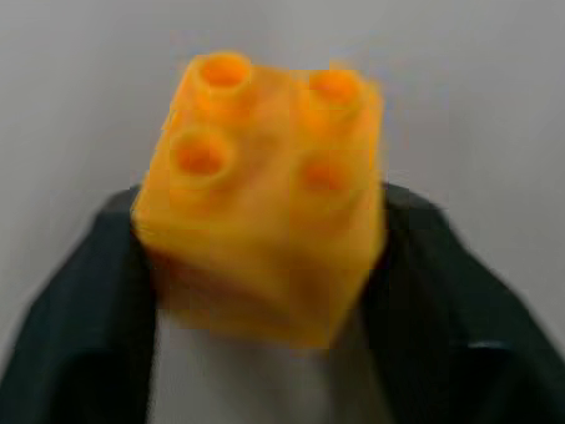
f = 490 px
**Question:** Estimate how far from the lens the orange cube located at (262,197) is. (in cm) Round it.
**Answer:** 7 cm

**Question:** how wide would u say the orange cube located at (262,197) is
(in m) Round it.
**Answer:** 0.04 m

